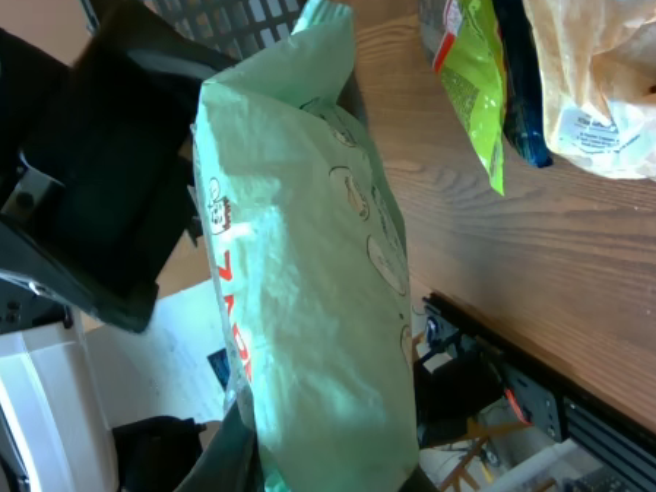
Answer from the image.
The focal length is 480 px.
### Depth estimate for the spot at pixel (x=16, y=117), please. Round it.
roughly 17 cm

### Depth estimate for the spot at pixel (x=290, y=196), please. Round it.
roughly 8 cm

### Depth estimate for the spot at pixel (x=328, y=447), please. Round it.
roughly 7 cm

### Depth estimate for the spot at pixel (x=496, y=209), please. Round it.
roughly 47 cm

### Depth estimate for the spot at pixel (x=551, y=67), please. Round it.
roughly 26 cm

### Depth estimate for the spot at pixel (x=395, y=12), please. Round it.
roughly 48 cm

